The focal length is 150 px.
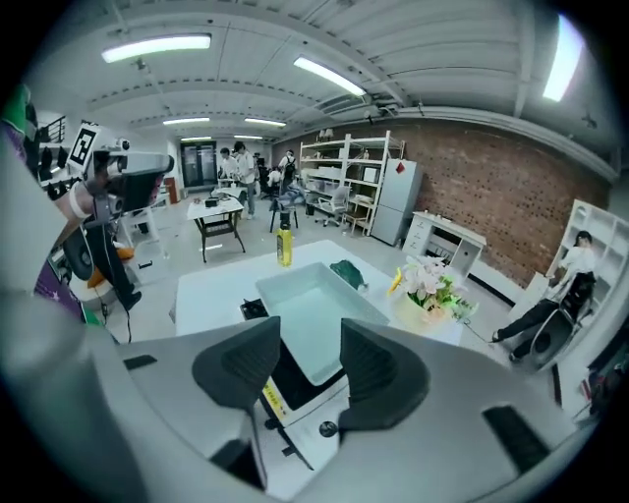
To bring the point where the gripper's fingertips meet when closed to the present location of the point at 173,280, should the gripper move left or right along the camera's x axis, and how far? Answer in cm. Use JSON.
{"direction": "left", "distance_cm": 165.3}

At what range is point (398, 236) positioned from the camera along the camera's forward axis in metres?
2.618

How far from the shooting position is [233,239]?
7.931ft

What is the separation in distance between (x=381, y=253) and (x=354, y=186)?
2082 mm

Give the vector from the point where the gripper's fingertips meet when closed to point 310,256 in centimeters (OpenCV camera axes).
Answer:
(0.2, -1.2, 55.7)

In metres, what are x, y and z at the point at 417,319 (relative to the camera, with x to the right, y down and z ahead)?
(0.283, 0.193, 0.326)

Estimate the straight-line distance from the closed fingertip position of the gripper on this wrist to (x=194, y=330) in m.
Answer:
0.376

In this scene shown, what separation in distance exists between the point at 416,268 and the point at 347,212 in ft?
9.523

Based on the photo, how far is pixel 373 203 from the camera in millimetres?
2862

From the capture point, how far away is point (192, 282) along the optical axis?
1.433ft

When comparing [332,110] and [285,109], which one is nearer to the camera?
[332,110]

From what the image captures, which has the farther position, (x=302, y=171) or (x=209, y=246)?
(x=302, y=171)

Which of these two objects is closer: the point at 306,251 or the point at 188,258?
the point at 306,251

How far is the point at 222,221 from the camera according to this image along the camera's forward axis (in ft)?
6.801

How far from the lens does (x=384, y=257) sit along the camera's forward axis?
7.510ft

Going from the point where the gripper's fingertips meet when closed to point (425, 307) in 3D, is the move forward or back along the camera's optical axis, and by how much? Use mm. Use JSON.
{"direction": "forward", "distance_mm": 209}

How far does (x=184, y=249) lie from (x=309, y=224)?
2.478 metres

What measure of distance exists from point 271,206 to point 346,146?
2.147m

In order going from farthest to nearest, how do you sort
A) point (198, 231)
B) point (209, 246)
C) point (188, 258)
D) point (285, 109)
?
point (285, 109) → point (198, 231) → point (209, 246) → point (188, 258)

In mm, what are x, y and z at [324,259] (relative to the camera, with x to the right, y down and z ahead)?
(60, 53, 650)

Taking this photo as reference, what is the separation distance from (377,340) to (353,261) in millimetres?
618

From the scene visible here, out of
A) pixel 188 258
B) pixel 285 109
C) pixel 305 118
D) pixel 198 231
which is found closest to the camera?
pixel 188 258

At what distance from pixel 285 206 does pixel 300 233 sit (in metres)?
0.637

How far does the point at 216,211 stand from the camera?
5.051ft

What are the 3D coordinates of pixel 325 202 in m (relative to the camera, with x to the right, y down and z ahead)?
(0.328, -1.005, 3.241)

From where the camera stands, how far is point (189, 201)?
4.841 metres

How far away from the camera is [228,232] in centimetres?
189.0
